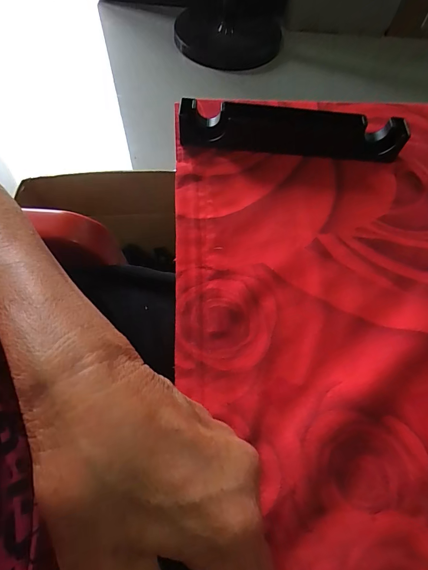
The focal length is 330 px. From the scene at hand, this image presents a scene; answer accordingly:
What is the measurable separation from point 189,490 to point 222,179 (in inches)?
9.27

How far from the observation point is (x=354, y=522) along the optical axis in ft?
0.59

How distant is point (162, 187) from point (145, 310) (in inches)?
14.89

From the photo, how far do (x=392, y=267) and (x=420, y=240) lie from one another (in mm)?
42

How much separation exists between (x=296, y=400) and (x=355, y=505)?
0.200ft

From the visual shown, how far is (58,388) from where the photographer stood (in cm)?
11.5

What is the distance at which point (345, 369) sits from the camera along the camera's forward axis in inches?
8.48

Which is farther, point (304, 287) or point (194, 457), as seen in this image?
point (304, 287)

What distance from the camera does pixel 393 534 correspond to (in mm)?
176

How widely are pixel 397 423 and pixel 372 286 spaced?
0.10 metres

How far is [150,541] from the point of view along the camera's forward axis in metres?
0.11

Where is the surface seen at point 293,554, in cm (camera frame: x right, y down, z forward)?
(4.2, 14.0, 17.3)

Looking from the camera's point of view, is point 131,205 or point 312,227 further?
point 131,205

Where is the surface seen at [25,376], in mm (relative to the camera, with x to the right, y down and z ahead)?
(-67, 33, 118)

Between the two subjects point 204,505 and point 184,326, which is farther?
point 184,326

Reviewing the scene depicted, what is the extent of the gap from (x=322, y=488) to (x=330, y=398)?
0.05m

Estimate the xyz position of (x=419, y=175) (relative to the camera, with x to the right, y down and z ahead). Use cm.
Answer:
(19.2, -10.2, 30.8)

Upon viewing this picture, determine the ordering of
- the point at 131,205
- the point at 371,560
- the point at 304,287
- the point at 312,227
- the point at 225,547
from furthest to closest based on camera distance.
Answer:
the point at 131,205, the point at 312,227, the point at 304,287, the point at 371,560, the point at 225,547

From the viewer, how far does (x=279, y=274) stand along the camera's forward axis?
9.71 inches

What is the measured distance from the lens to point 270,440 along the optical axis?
195 millimetres

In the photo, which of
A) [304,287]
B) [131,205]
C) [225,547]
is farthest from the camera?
[131,205]

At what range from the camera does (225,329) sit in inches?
8.81

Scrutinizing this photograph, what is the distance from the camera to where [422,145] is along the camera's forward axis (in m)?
0.33
